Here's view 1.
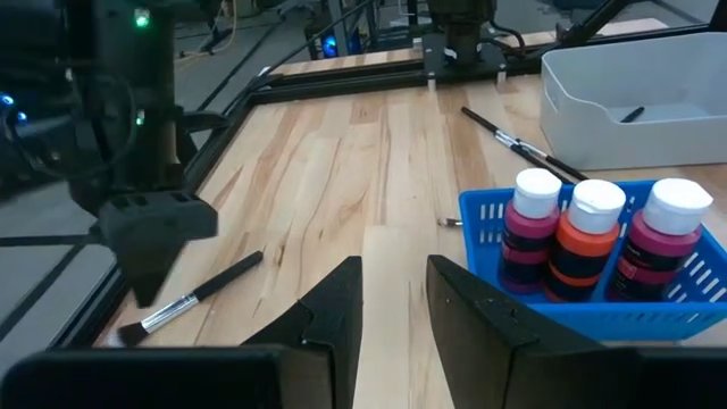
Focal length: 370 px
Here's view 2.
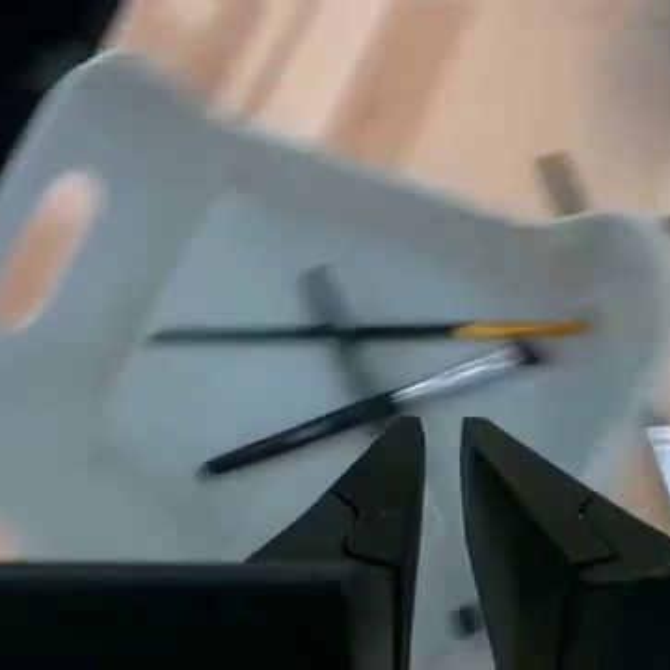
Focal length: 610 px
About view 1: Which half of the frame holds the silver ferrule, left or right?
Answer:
left
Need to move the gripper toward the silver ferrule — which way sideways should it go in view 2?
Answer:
right
